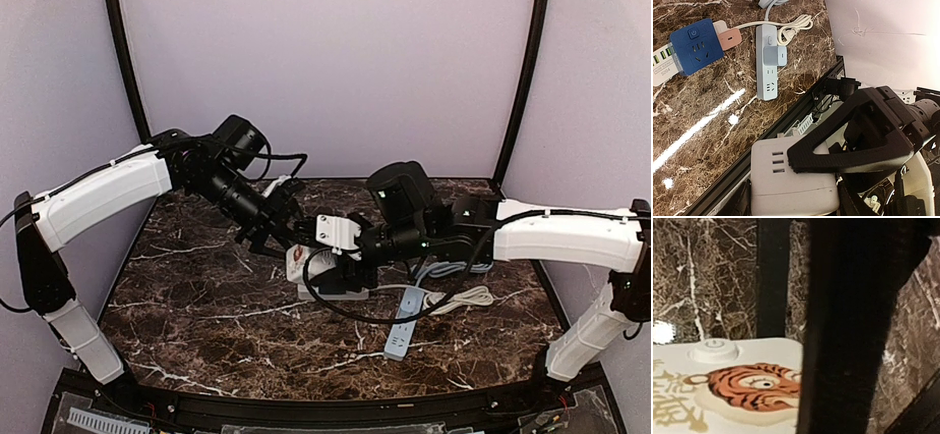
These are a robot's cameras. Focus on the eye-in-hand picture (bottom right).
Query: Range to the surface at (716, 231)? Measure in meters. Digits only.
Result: 0.419
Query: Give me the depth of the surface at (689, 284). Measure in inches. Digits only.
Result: 14.6
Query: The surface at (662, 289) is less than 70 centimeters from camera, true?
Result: Yes
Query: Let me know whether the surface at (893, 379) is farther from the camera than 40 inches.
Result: No
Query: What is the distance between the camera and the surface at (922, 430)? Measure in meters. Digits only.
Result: 0.057
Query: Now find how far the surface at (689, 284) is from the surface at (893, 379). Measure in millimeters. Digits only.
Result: 296
